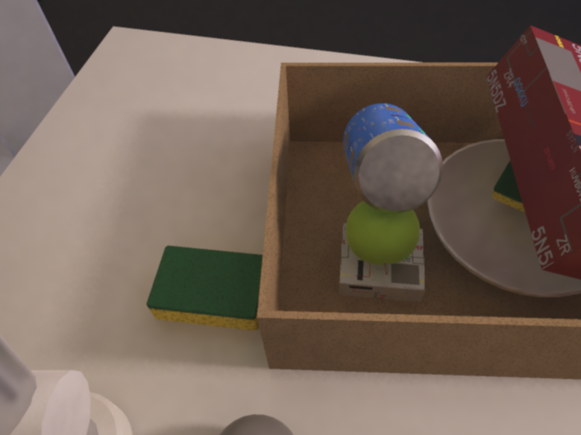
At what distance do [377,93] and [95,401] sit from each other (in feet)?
1.39

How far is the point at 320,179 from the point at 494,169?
0.666 feet

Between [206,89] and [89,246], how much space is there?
28.2 centimetres

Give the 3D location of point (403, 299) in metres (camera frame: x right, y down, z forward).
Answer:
(0.114, 0.083, 0.485)

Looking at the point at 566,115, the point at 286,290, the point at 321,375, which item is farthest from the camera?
the point at 286,290

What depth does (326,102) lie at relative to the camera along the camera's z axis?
566 mm

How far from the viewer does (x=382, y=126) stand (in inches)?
15.83

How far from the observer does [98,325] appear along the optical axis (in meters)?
0.49

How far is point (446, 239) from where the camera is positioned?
50.0 cm

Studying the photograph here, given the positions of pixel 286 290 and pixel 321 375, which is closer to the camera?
pixel 321 375

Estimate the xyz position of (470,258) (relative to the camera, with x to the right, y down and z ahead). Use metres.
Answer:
(0.187, 0.043, 0.500)

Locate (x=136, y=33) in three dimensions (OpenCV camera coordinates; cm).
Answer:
(-24.8, -29.7, 77.8)

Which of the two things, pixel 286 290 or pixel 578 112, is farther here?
pixel 286 290

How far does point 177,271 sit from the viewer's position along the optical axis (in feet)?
1.58

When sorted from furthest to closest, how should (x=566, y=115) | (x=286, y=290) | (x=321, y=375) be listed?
(x=286, y=290), (x=321, y=375), (x=566, y=115)

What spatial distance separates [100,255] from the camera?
53.6 centimetres

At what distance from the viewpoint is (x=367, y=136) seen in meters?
0.40

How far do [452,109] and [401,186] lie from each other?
0.22 meters

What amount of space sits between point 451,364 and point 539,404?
8.9 cm

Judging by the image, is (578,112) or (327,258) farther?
(327,258)

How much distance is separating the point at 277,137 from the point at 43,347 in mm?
310

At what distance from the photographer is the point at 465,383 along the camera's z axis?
1.447 feet

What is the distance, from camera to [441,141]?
0.61 m
